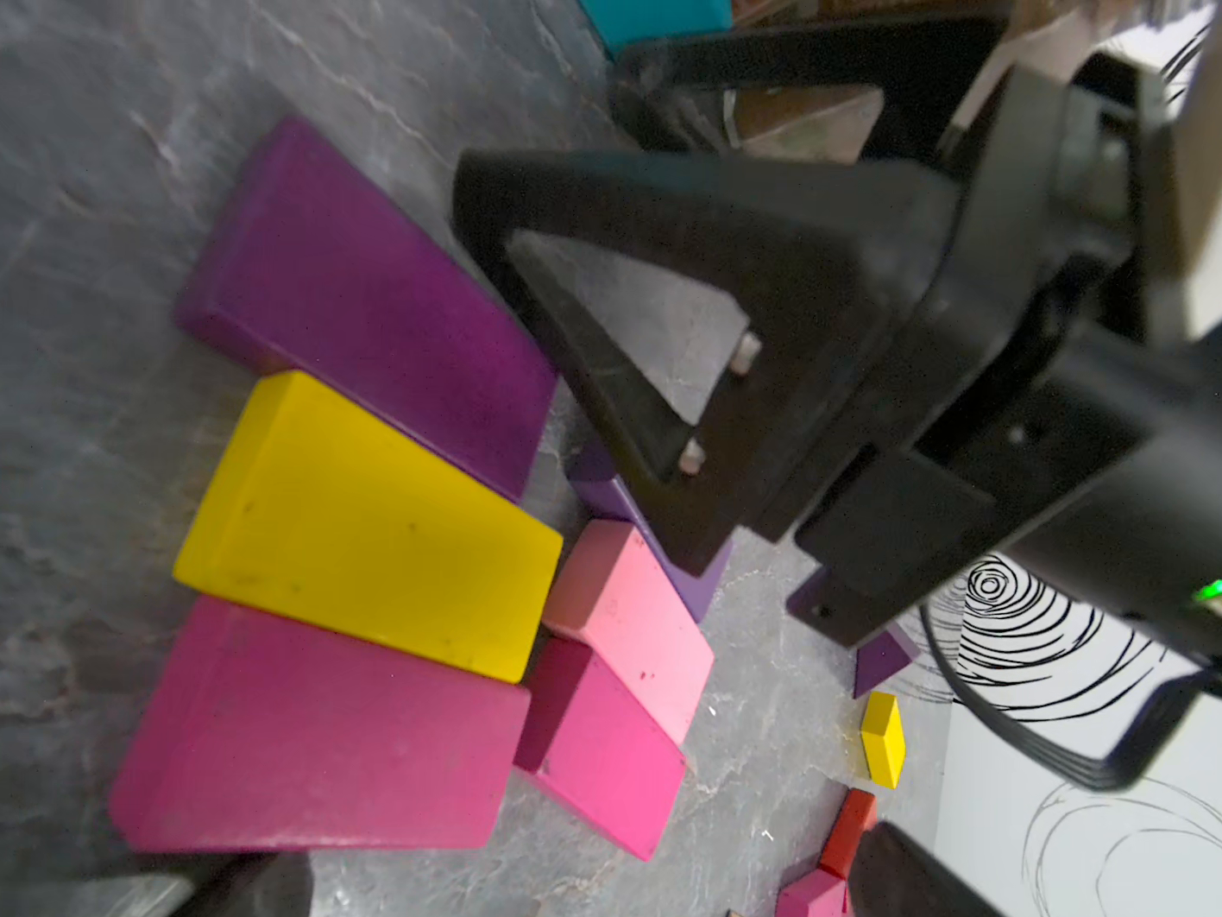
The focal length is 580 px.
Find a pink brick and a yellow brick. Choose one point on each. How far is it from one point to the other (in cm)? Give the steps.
Pink brick: at (308, 739), depth ≈ 8.3 cm
Yellow brick: at (349, 534), depth ≈ 8.6 cm
Offset across the image ≈ 2.8 cm
Depth offset = 8.6 - 8.3 = 0.3 cm
Straight-line distance = sqrt(offset across the image^2 + depth offset^2) = sqrt(2.8^2 + 0.3^2) = 2.8 cm
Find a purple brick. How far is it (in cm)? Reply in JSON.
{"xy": [325, 289], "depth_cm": 8.1}
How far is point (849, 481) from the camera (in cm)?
8.2
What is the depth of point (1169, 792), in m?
0.59
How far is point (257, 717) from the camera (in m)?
0.08
